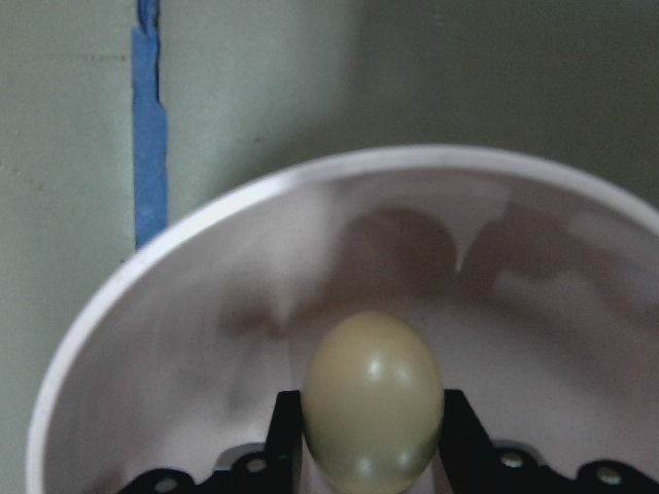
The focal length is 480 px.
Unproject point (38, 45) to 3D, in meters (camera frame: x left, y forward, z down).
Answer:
(0.081, 0.131, -0.056)

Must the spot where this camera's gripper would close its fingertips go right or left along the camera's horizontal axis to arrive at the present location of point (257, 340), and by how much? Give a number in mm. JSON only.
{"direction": "left", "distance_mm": 36}

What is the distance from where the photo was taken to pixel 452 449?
0.423ft

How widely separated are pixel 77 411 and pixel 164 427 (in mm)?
40

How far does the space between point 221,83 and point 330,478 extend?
11.5 centimetres

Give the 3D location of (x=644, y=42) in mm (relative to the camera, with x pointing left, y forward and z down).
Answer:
(-91, 139, -60)

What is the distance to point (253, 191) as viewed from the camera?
0.075 metres

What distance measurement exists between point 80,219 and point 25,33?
5.3 cm

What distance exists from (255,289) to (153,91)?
64 millimetres

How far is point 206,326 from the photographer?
136 mm

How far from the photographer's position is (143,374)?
11.5cm

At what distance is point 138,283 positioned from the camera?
81mm

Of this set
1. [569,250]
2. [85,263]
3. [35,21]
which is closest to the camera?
[569,250]

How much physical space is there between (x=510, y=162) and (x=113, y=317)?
0.072m

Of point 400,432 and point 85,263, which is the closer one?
point 400,432

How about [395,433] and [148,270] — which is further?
[395,433]

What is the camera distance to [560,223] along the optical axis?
0.313ft

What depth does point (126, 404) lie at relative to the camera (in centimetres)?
11.1

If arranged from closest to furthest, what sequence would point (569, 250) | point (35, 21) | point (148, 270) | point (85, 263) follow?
point (148, 270) < point (569, 250) < point (35, 21) < point (85, 263)

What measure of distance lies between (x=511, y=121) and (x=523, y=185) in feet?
0.235

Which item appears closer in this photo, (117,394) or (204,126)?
(117,394)

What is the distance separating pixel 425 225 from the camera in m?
0.133

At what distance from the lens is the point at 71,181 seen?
14.3 centimetres

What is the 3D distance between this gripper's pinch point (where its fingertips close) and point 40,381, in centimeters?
11.4

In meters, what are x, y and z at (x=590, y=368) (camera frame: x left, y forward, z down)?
(-0.071, 0.131, 0.033)

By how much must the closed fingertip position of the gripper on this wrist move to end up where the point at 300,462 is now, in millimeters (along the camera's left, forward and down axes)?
(22, -23, 4)
